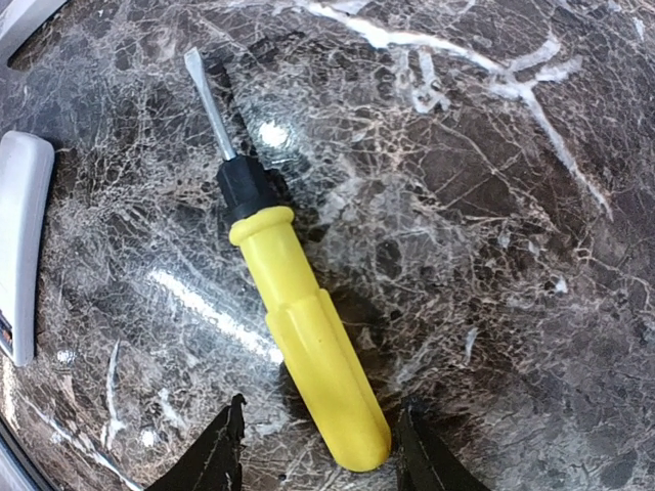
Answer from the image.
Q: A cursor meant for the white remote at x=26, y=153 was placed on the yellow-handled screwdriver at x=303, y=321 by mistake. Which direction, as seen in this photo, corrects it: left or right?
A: left
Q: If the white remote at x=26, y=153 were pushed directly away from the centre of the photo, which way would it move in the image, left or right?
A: left
